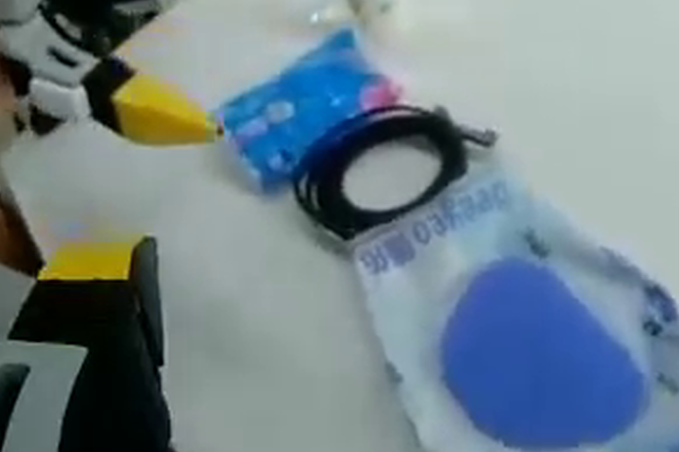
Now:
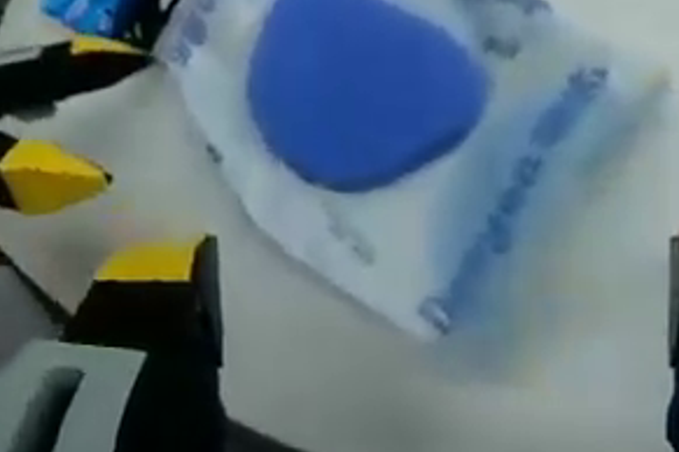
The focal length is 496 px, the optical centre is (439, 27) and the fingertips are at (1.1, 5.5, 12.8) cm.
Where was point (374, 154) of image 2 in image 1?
[540, 427]
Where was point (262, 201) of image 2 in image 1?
[433, 430]
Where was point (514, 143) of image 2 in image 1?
out of view
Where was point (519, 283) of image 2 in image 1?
out of view
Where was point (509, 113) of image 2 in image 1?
[660, 432]
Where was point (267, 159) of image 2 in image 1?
[444, 395]
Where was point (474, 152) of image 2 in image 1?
[622, 450]
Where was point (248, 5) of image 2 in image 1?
[462, 255]
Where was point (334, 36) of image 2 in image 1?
[534, 320]
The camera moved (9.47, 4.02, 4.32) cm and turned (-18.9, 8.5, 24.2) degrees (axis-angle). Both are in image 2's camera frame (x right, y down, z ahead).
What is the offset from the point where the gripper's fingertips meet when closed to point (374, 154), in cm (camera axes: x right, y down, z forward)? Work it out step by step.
Match in image 1: (540, 427)
Lens distortion: too large to triangulate
Estimated depth ≈ 16.1 cm
Right of the camera ≈ -2.2 cm
Down from the camera ≈ 4.3 cm
Offset = (right, down, depth) − fingertips = (-2.2, 4.3, 16.1) − (1.1, 5.5, 12.8) = (-3.3, -1.2, 3.3) cm
Is that point where the fingertips would close? no
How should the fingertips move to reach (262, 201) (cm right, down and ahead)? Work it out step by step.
Match in image 1: (433, 430)
Lens distortion: too large to triangulate
Estimated depth ≈ 16.7 cm
Right of the camera ≈ -6.5 cm
Down from the camera ≈ 6.4 cm
Offset = (right, down, depth) − fingertips = (-6.5, 6.4, 16.7) − (1.1, 5.5, 12.8) = (-7.6, 0.9, 3.9) cm
Is that point where the fingertips would close? no
